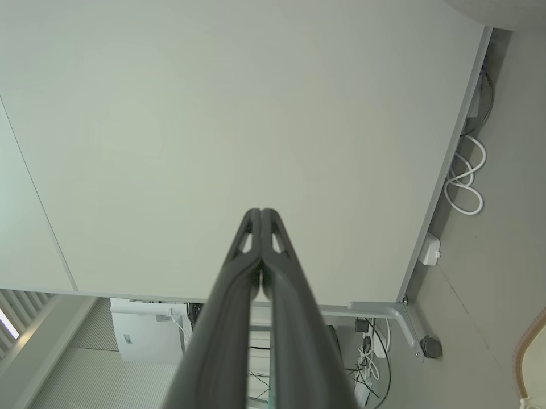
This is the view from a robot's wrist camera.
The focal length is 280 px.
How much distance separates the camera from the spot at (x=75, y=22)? 57.1 centimeters
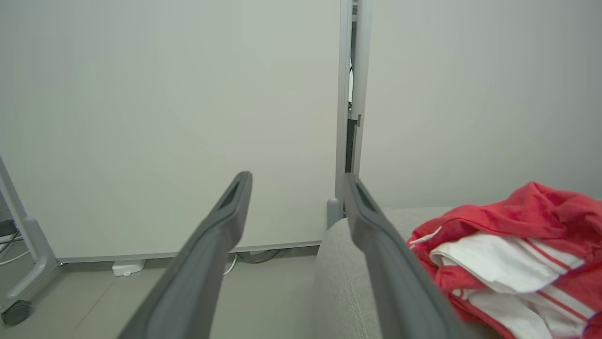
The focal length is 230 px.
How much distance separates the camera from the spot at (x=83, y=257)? 74.0 centimeters
